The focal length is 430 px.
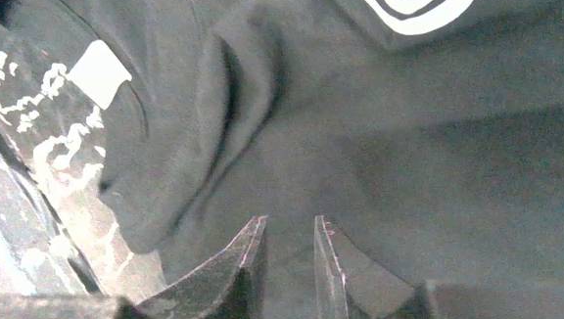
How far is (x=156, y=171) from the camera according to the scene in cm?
23.7

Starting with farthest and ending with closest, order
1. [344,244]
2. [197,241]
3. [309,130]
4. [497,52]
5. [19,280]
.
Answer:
[19,280] > [197,241] > [309,130] > [497,52] > [344,244]

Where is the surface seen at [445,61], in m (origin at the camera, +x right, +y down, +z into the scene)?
(0.057, -0.034, 0.146)

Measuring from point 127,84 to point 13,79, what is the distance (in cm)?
10.9

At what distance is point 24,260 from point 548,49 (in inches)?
15.07

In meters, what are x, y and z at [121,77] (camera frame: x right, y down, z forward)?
(-0.091, -0.046, 0.244)

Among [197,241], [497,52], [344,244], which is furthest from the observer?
[197,241]

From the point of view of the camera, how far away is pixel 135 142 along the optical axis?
9.78 inches

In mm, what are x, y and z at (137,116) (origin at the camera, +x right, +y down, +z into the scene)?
(-82, -24, 243)

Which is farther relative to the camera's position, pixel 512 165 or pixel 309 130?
pixel 309 130

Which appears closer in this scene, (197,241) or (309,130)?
(309,130)

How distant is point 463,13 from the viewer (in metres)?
0.136

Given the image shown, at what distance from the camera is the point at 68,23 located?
0.833 feet

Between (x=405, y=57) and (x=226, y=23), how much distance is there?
7.0cm

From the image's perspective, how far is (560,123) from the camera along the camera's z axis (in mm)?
149

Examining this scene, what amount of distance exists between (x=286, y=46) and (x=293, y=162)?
57 mm

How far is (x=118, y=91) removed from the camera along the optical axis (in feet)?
0.812

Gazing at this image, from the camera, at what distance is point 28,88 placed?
28.8cm

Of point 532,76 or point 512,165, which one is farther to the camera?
point 512,165

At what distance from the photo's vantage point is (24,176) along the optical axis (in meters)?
0.321

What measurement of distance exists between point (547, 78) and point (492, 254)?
0.269ft

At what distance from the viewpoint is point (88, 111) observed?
267 mm
